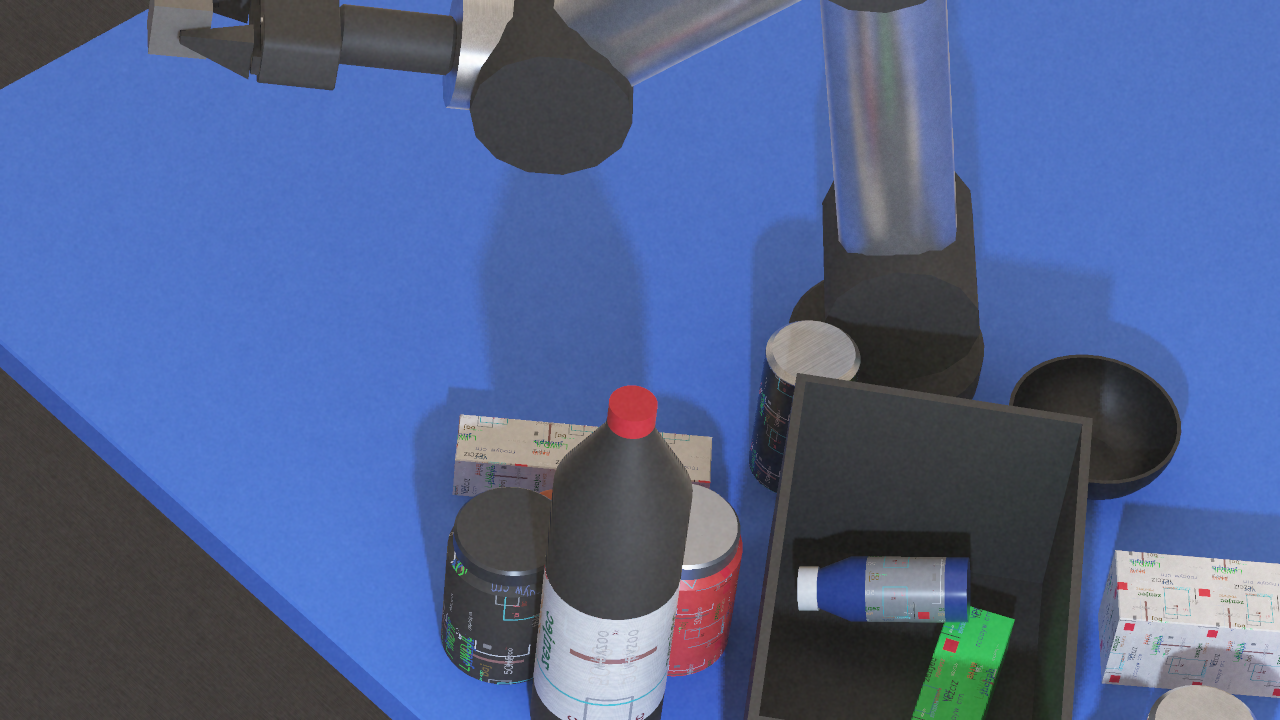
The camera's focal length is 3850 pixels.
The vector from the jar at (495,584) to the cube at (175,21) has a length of 0.43 m.
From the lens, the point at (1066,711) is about 2.40 m away.
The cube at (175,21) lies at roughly 2.56 m from the camera.
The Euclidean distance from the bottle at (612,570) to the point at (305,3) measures 0.46 m.
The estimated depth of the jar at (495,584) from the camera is 2.52 m.
